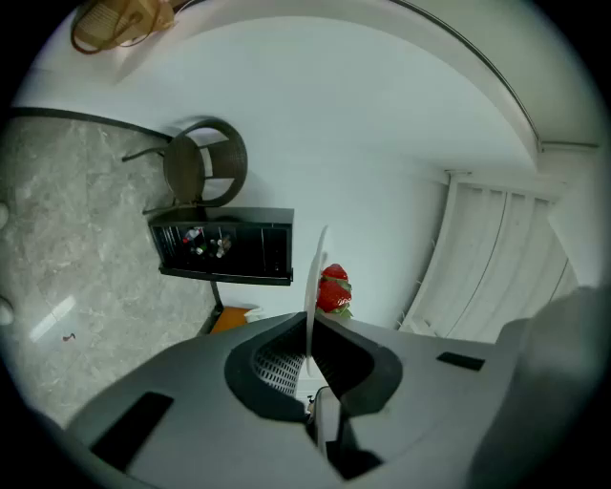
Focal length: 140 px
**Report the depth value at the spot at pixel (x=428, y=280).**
That's 145.4 centimeters.

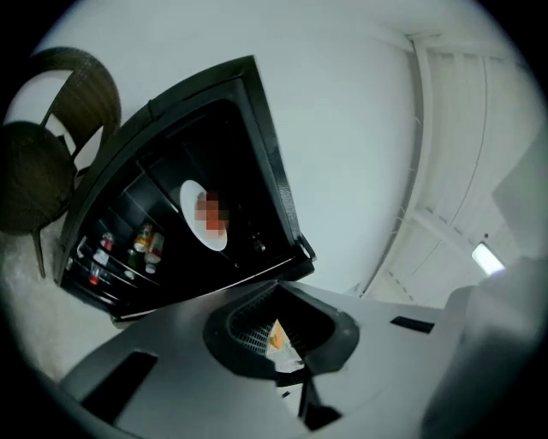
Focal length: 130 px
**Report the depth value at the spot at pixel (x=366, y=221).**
That's 130.7 centimeters.

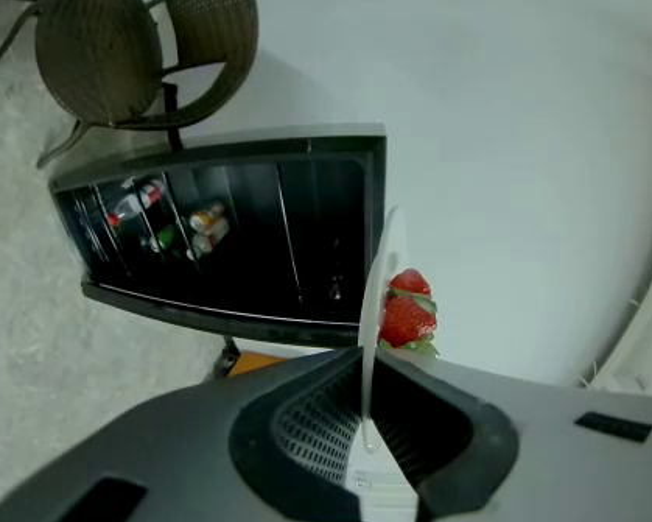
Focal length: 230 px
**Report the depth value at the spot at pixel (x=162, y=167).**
That's 46.6 centimeters.

